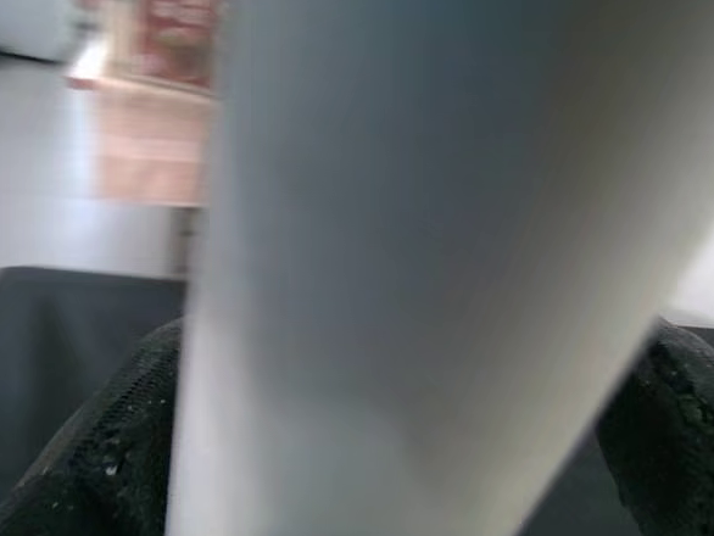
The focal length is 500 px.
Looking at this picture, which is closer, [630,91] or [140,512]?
[630,91]

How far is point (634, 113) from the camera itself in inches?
1.65

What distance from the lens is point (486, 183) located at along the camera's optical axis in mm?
44

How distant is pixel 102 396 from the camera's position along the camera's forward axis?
0.067 meters

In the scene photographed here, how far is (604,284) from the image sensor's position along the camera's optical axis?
50 mm

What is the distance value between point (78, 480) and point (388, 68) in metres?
0.058

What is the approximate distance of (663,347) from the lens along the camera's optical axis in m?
0.068

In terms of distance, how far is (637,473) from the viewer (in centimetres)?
7.1

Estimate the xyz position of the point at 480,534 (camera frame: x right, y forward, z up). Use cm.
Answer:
(1.7, 6.7, -3.6)

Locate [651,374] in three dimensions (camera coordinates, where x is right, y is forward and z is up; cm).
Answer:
(4.1, 6.8, -1.5)

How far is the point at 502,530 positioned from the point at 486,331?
38 mm

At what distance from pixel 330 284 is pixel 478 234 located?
0.015 meters

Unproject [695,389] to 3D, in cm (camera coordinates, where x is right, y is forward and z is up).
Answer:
(4.4, 6.4, -1.6)

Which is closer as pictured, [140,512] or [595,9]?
[595,9]

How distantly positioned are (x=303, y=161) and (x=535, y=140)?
2.1 centimetres

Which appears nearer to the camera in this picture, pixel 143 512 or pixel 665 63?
pixel 665 63

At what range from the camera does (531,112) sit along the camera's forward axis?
0.136 feet

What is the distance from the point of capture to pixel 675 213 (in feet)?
0.163

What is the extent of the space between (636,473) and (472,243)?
51 mm

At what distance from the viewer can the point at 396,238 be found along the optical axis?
0.153ft
